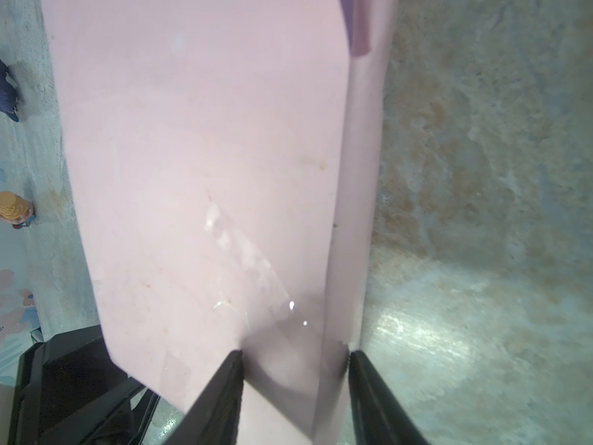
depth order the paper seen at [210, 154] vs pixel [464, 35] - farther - Pixel [464, 35].
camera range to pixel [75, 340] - 187 millimeters.
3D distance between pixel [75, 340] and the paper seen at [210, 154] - 208 millimeters.
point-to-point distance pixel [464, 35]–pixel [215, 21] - 100 millimeters.
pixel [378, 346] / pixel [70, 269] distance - 431 millimeters.
